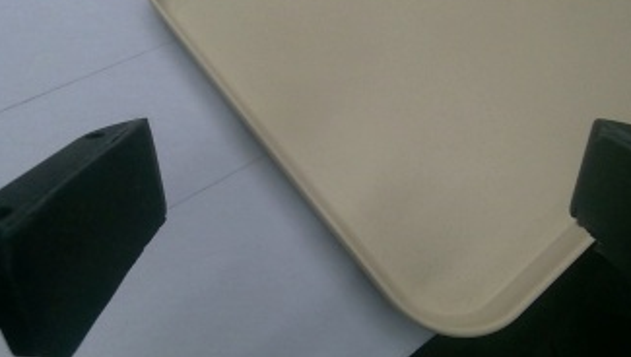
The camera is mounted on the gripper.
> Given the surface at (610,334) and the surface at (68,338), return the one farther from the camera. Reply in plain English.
Of the two, the surface at (610,334) and the surface at (68,338), the farther is the surface at (610,334).
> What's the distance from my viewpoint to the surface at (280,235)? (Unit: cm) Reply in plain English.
The surface at (280,235) appears at a camera distance of 18.3cm.
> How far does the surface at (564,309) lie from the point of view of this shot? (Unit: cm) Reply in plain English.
The surface at (564,309) sits 16.7cm from the camera.
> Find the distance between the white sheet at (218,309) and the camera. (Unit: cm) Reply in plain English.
The distance between the lens and the white sheet at (218,309) is 16.7cm.
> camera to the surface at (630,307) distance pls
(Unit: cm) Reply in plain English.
In this image, the depth of the surface at (630,307) is roughly 16.7cm.
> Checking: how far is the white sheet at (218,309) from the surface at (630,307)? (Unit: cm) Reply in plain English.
The 3D distance between the white sheet at (218,309) and the surface at (630,307) comes to 16.8cm.
